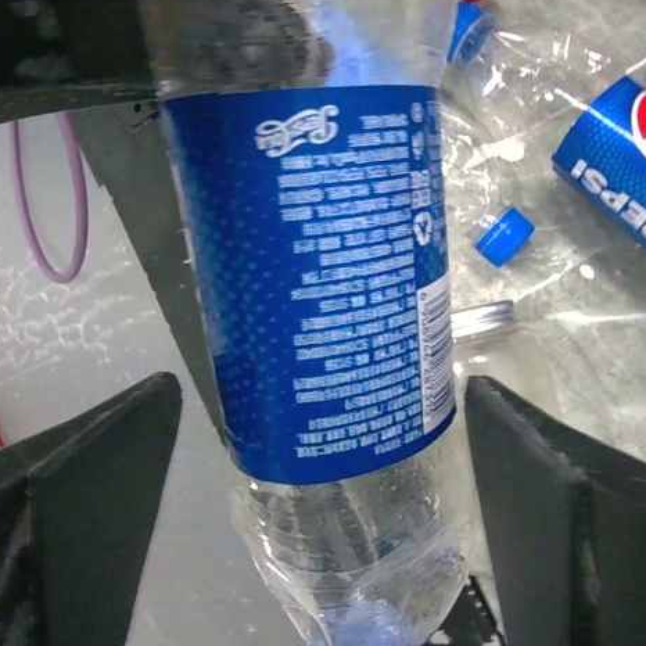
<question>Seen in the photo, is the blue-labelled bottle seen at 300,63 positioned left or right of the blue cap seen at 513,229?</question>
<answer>left</answer>
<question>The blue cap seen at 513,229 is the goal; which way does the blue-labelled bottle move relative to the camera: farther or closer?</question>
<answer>farther</answer>
